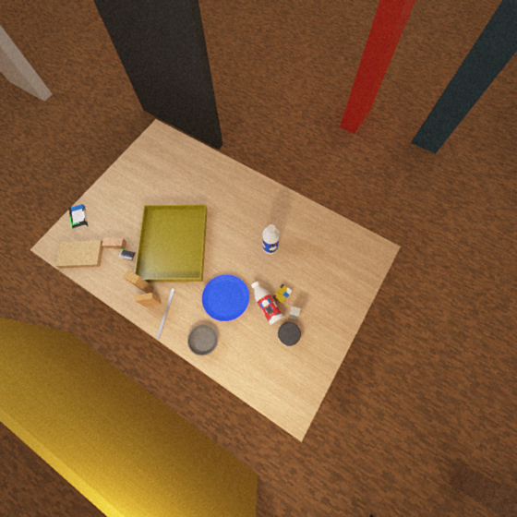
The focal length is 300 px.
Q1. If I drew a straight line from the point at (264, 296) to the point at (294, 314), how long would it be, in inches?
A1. Roughly 5.0 inches

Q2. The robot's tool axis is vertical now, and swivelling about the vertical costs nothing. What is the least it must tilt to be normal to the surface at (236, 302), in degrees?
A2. Roughly 0 degrees

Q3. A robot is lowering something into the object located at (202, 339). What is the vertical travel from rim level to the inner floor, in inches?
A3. Roughly 0.9 inches

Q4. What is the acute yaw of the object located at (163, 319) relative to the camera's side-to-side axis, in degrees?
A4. Roughly 78 degrees

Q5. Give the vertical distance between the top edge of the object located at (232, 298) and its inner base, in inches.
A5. Roughly 0.5 inches

